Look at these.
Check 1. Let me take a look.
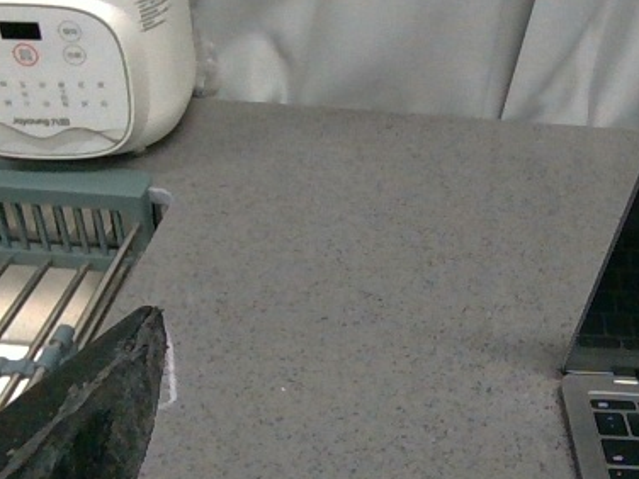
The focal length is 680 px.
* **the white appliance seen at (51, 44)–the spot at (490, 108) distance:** 0.427 meters
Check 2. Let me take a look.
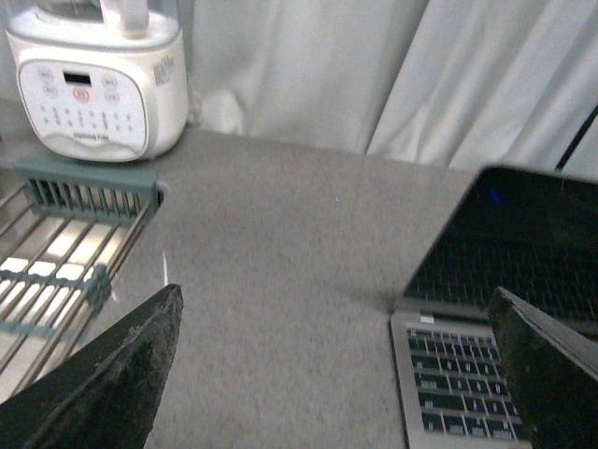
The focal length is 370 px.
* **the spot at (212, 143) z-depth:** 0.641 meters
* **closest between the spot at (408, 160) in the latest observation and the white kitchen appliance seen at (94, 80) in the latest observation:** the white kitchen appliance seen at (94, 80) in the latest observation
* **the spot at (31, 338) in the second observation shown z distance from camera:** 0.400 meters
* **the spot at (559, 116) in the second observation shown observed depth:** 0.619 meters
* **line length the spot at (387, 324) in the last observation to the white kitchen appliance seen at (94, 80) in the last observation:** 0.449 meters
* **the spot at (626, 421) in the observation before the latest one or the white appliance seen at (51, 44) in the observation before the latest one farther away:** the white appliance seen at (51, 44) in the observation before the latest one
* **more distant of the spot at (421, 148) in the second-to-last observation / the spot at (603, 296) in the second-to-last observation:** the spot at (421, 148) in the second-to-last observation
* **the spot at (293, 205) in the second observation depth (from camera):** 0.536 meters
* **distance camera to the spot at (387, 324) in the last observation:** 0.397 meters
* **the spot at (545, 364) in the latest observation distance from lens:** 0.078 meters
